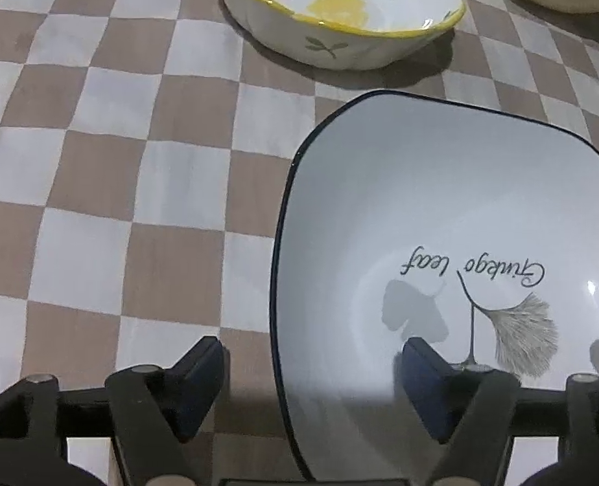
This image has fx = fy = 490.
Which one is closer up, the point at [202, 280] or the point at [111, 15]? The point at [202, 280].
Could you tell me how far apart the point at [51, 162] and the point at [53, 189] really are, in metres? Around 0.014m.
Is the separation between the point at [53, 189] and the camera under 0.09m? Nope.
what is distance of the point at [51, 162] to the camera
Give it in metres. Around 0.191m.
